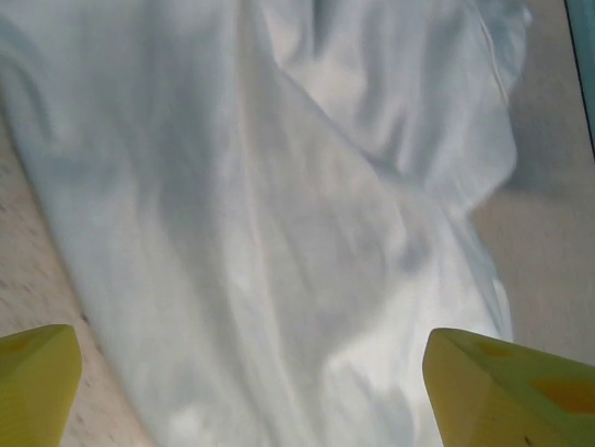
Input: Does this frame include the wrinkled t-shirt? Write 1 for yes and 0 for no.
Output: 1
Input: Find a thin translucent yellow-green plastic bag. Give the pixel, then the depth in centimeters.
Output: This photo doesn't show any thin translucent yellow-green plastic bag.
